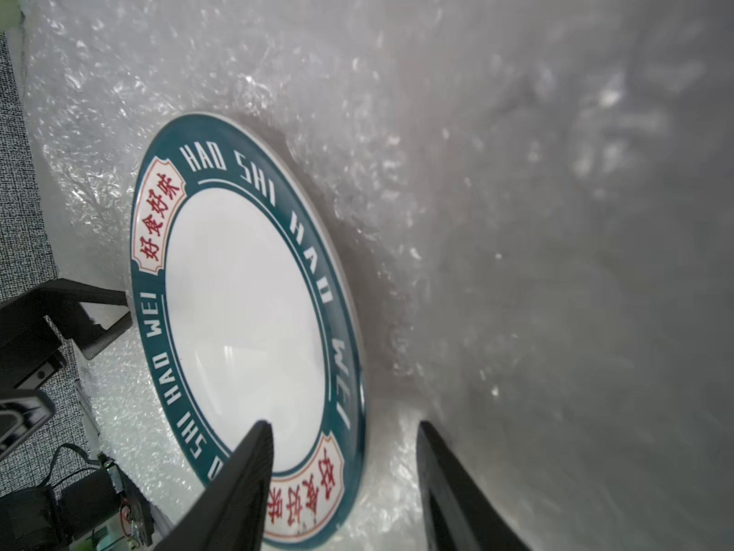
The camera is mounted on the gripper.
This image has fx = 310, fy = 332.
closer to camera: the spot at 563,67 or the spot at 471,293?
the spot at 563,67
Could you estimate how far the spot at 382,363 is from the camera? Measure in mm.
110 mm
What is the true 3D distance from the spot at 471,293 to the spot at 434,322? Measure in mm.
15 mm
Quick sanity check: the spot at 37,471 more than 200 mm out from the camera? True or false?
true
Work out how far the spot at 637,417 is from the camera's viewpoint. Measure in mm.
72 mm
